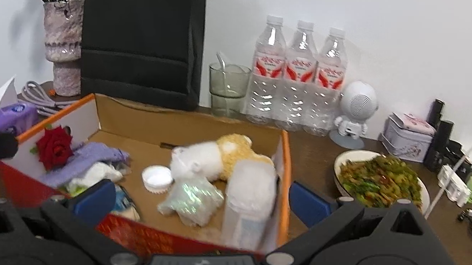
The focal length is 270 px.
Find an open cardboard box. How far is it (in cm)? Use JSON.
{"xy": [187, 126], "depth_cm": 41.8}
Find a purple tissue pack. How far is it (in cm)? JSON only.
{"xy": [5, 116], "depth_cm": 33.5}
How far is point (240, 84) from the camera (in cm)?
52.5
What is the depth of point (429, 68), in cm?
43.6
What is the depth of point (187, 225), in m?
0.288
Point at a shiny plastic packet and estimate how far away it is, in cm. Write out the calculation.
Location: (191, 198)
Opposite edges: (171, 187), (212, 216)
Span in the image = √((212 − 171)² + (216 − 187)²) = 50 px
Physical span ≈ 5.4 cm
Distance = focal length × physical span / span in the image = 270 × 5.4 / 50 = 29.2 cm
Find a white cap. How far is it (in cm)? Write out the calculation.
Location: (157, 178)
Opposite edges: (143, 182), (171, 176)
Span in the image = √((171 − 143)² + (182 − 176)²) = 29 px
Physical span ≈ 3.9 cm
Distance = focal length × physical span / span in the image = 270 × 3.9 / 29 = 36.3 cm
